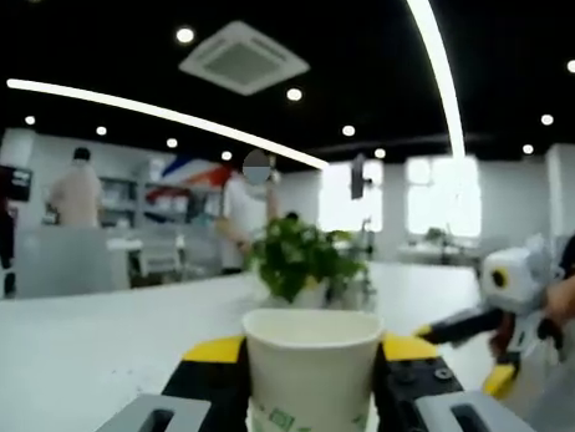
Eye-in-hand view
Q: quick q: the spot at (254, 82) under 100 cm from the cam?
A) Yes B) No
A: B)
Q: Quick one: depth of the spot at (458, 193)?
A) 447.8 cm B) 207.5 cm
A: A)
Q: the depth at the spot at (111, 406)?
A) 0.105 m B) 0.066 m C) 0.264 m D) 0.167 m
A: C)
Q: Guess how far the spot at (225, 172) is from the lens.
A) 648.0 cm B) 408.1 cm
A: A)
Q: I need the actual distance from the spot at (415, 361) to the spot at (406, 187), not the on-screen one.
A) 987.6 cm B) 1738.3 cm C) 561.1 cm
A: C)
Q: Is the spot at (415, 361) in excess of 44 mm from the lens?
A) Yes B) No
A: A)
